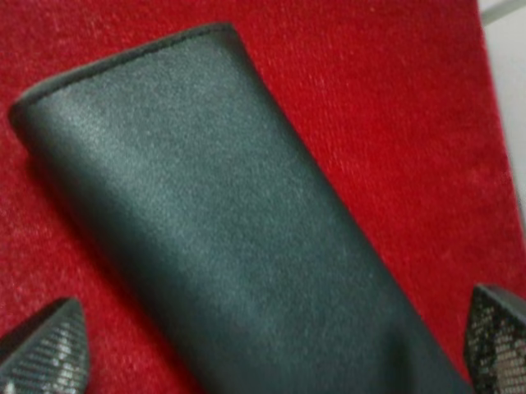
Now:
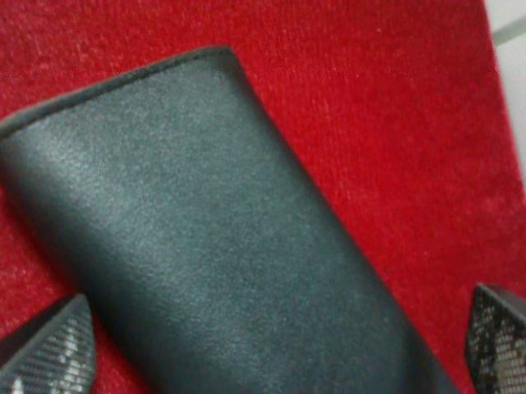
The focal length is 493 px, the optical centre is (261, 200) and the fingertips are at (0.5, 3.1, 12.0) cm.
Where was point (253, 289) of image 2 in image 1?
[252, 245]
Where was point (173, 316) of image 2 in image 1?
[180, 266]
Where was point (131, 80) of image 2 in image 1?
[142, 53]
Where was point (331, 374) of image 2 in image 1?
[320, 321]
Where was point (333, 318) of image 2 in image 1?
[322, 271]
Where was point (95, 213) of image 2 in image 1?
[112, 173]
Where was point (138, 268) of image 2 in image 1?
[150, 222]
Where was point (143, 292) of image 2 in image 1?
[155, 244]
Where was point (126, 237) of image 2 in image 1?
[139, 195]
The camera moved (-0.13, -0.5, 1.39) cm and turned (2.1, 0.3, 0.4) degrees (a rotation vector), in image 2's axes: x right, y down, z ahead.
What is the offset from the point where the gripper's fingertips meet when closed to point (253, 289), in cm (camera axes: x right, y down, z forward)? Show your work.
In image 1: (252, 245)
Lens distortion: small
Corrected for the turn = (252, 245) rotated by (-2.1, -0.3, -0.4) degrees = (250, 263)
Disparity in y = 263 - 289 = -26 px
Pixels from centre = 263 - 200 = 63 px
Depth = (focal length · move down - pixels from centre · move ahead) / disparity = (493 · (-0.5) - 63 · 1.39) / (-26) = (-246.5 - 87.57) / (-26) = -334.07 / (-26) = 12.8 cm
Right of the camera = (x - centre x) · depth / focal length = (253 - 261) · 12.8 / 493 = -0.2 cm
Down from the camera = (y - centre y) · depth / focal length = (289 - 200) · 12.8 / 493 = 2.3 cm
Offset = (right, down, depth) - fingertips = (-0.2, 2.3, 12.8) - (0.5, 3.1, 12.0) = (-0.7, -0.8, 0.8) cm
Would the fingertips close on that exact spot? maybe
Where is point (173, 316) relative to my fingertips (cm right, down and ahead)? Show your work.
In image 1: (180, 266)
Lens distortion: small
Corrected for the turn = (180, 266) rotated by (-2.1, -0.3, -0.4) degrees = (177, 285)
Disparity in y = 285 - 316 = -31 px
Pixels from centre = 285 - 200 = 85 px
Depth = (focal length · move down - pixels from centre · move ahead) / disparity = (493 · (-0.5) - 85 · 1.39) / (-31) = (-246.5 - 118.15) / (-31) = -364.65 / (-31) = 11.8 cm
Right of the camera = (x - centre x) · depth / focal length = (173 - 261) · 11.8 / 493 = -2.1 cm
Down from the camera = (y - centre y) · depth / focal length = (316 - 200) · 11.8 / 493 = 2.8 cm
Offset = (right, down, depth) - fingertips = (-2.1, 2.8, 11.8) - (0.5, 3.1, 12.0) = (-2.6, -0.3, -0.2) cm
Would the fingertips close on that exact spot? maybe
